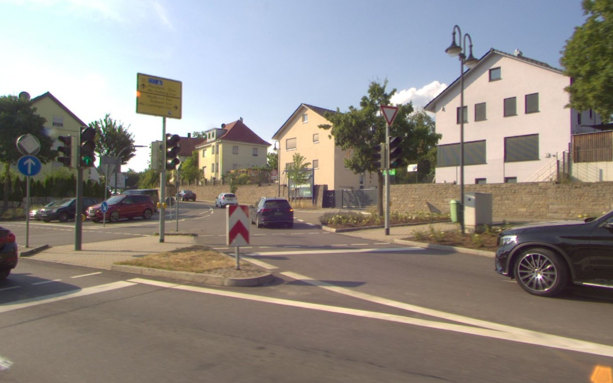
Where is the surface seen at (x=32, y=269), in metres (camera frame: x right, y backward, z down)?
(-5.94, -8.79, 1.64)

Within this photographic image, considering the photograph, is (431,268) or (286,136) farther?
(286,136)

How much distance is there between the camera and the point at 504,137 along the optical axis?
30992mm

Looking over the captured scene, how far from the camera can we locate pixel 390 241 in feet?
43.6

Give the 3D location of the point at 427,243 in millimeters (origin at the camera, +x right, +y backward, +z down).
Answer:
(3523, -11910, 1448)

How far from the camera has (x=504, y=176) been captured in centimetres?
3088

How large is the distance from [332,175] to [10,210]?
2861 centimetres

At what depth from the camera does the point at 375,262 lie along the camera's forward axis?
30.6ft

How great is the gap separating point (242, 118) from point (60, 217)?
45503mm

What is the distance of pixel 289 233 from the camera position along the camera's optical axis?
1652 cm

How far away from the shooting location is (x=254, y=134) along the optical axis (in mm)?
68197

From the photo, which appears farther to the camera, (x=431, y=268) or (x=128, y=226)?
(x=128, y=226)

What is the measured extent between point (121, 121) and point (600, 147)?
42641 millimetres

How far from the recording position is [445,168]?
1356 inches

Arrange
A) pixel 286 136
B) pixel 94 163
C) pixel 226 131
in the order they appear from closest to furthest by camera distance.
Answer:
1. pixel 94 163
2. pixel 286 136
3. pixel 226 131

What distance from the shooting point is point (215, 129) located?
66042 millimetres

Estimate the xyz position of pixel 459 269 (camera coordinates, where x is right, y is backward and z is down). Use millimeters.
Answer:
(3151, -8446, 1547)

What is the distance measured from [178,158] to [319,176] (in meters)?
29.9

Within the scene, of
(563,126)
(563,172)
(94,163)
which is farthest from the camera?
(563,126)

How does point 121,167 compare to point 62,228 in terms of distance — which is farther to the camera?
point 121,167

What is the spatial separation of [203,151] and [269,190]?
27909 millimetres

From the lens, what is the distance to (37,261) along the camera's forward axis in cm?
985

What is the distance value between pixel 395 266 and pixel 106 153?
43.1 meters
